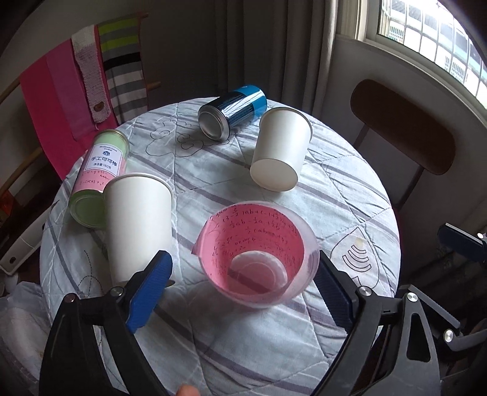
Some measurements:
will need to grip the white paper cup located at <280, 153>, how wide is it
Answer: approx. 2.3 in
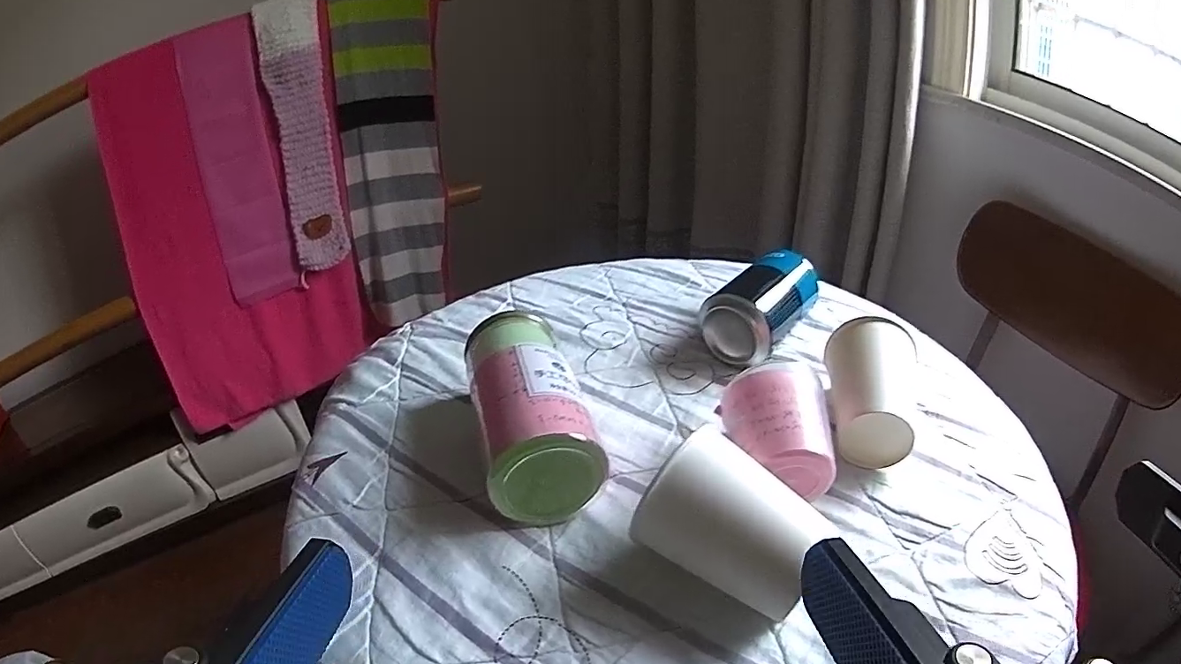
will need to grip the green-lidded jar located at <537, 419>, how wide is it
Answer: approx. 2.3 in
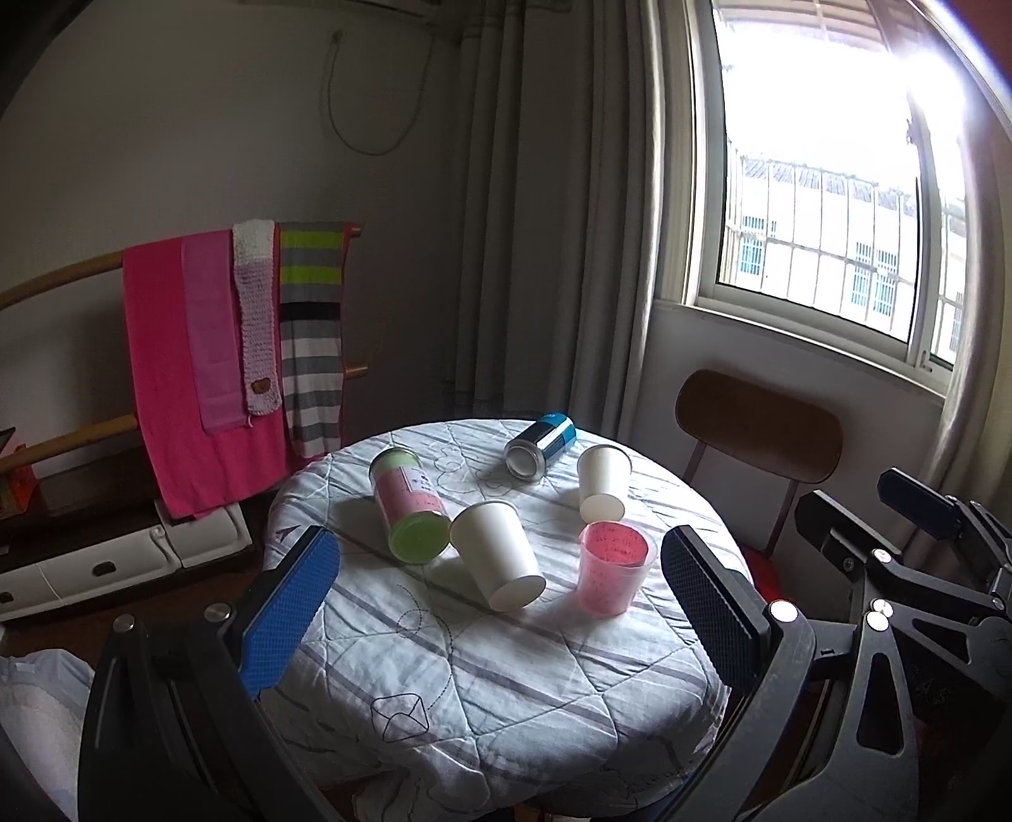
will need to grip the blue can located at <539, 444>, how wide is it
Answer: approx. 2.3 in
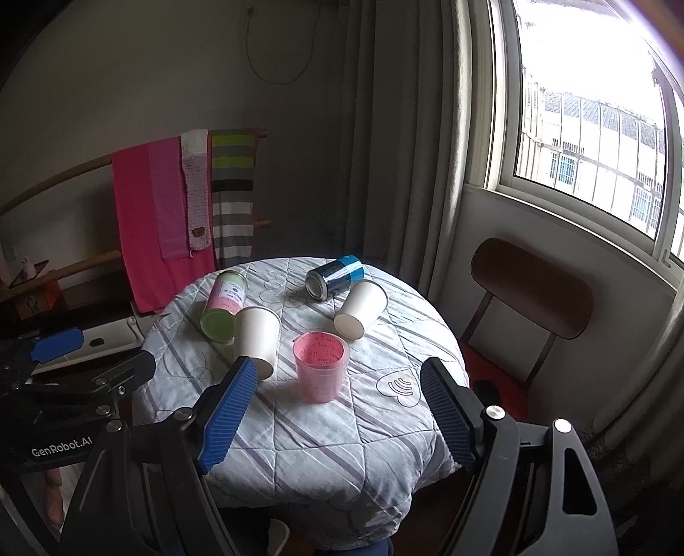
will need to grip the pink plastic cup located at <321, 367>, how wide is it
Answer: approx. 2.4 in
